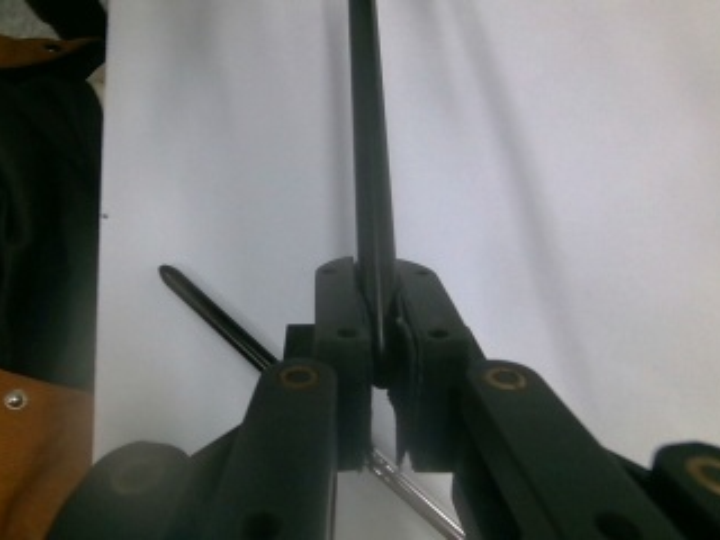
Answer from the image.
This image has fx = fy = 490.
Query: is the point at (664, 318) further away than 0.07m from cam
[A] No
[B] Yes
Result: B
